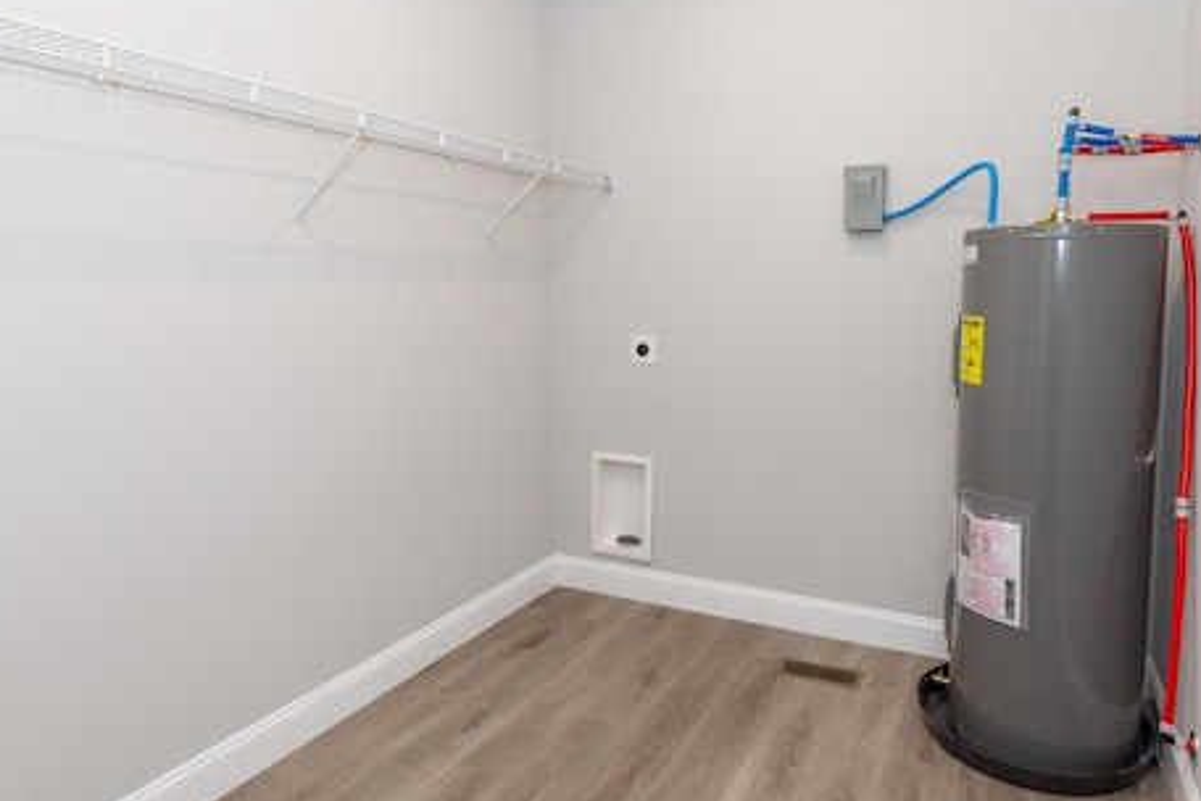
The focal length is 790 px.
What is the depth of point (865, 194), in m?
2.738
